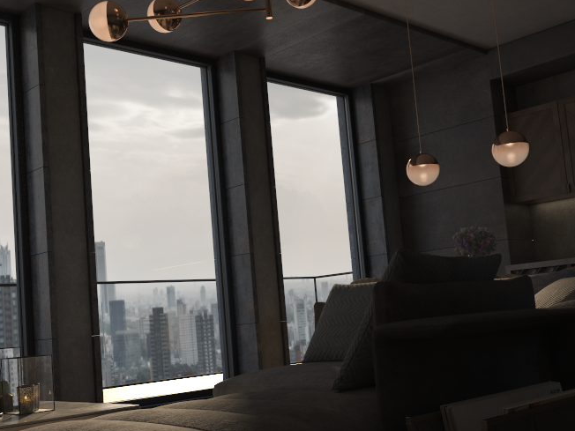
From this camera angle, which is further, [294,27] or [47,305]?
[294,27]

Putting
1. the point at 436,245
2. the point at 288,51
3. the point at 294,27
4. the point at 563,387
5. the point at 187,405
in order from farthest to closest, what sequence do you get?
1. the point at 436,245
2. the point at 288,51
3. the point at 294,27
4. the point at 563,387
5. the point at 187,405

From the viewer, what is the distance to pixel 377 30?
677 centimetres

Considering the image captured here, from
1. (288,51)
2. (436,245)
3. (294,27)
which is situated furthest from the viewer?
(436,245)

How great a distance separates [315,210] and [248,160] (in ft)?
3.95

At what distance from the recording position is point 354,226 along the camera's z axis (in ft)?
26.9

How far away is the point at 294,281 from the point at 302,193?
2.92 ft

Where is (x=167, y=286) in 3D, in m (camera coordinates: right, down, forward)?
(-0.99, 0.58, 6.35)

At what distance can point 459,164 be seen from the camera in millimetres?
7863

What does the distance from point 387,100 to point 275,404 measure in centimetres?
676

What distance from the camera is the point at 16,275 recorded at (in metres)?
5.42

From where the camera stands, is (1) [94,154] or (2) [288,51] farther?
(2) [288,51]

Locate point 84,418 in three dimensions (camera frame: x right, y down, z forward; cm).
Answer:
(-75, 75, 282)

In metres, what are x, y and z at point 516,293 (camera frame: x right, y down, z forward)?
(0.72, 0.25, 2.50)

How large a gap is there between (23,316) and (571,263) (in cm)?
460

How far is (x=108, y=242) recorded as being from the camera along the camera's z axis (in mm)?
6011

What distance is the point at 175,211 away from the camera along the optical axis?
21.4 feet

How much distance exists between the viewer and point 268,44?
6.85 m

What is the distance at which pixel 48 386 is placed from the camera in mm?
3027

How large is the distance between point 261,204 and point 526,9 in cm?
279

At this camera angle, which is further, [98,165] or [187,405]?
[98,165]

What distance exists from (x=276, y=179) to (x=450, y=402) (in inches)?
214

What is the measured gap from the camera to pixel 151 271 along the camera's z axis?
20.5ft
